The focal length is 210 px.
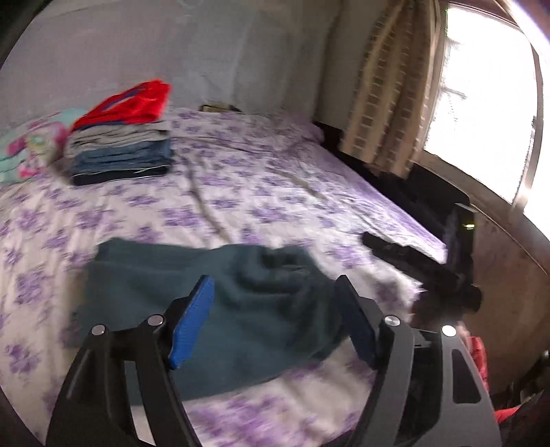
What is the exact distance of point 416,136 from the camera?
582 millimetres

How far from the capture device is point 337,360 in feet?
0.559

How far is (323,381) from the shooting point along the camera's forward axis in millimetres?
150

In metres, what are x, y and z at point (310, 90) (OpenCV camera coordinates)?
(0.183, -0.664, 0.875)

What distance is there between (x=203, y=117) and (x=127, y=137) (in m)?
0.409

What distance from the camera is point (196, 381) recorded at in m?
0.117

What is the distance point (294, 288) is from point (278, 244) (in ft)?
0.382

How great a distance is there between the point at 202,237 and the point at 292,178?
1.187ft

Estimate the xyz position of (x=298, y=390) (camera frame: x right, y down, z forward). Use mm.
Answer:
(22, 141, 140)

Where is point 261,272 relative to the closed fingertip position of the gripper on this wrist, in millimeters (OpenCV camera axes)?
(-12, 13, 84)

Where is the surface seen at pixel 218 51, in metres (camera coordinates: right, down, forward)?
(-0.213, -0.676, 0.588)

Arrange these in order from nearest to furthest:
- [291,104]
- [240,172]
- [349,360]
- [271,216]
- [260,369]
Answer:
[260,369] → [349,360] → [271,216] → [240,172] → [291,104]

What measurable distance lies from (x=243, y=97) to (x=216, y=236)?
0.721 m

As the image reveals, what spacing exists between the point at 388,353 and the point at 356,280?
0.787ft

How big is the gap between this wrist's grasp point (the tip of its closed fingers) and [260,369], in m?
0.081

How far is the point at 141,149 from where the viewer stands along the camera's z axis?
1.254 ft

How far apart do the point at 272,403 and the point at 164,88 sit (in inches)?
23.53

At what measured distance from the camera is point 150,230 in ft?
0.854

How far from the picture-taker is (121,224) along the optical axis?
0.830 feet

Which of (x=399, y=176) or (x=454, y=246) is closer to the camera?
(x=454, y=246)

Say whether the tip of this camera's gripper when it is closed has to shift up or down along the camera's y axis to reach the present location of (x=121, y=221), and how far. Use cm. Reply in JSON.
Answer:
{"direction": "up", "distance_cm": 4.1}

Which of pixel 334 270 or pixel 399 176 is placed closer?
pixel 334 270

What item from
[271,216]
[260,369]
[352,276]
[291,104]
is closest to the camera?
[260,369]

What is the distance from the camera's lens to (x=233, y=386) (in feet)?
0.407

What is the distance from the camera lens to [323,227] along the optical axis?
384 mm

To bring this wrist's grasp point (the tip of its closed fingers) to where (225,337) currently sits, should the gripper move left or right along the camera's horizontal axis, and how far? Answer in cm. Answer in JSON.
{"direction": "left", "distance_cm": 4.0}
